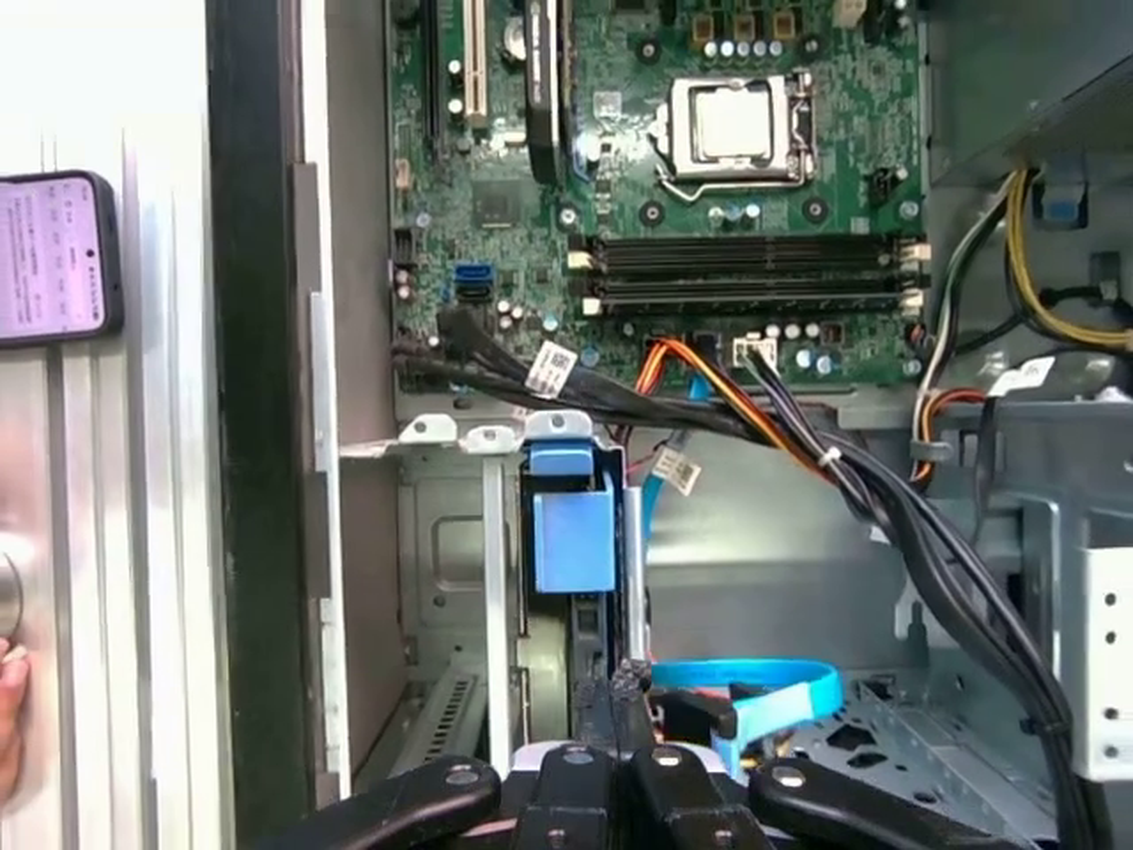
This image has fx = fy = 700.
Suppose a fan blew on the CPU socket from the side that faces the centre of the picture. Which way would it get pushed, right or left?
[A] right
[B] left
A
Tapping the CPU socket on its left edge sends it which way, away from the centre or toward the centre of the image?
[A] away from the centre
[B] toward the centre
A
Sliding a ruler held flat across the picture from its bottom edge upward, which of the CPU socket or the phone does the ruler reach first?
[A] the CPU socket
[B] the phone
B
